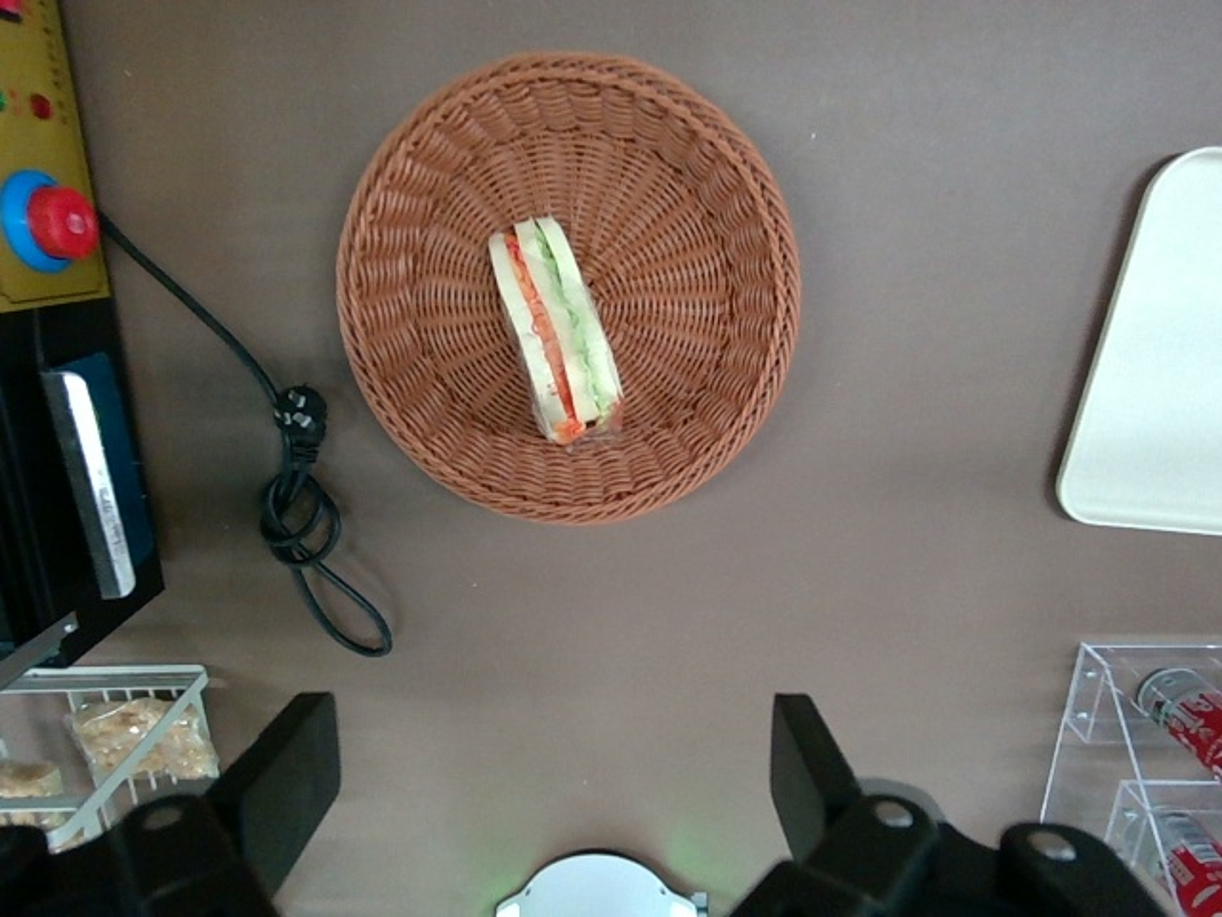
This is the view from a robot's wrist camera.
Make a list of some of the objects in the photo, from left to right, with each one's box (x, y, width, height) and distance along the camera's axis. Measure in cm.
- white wire basket: [0, 665, 210, 185]; 62.5 cm
- black and yellow machine: [0, 0, 162, 686]; 47.9 cm
- packaged bread: [69, 697, 151, 82]; 59.1 cm
- black power cord: [99, 214, 294, 443]; 57.4 cm
- brown wicker basket: [338, 53, 462, 470]; 49.0 cm
- wrapped sandwich: [489, 218, 133, 227]; 43.4 cm
- clear acrylic can rack: [1041, 642, 181, 273]; 64.4 cm
- white plastic tray: [1058, 147, 164, 388]; 54.7 cm

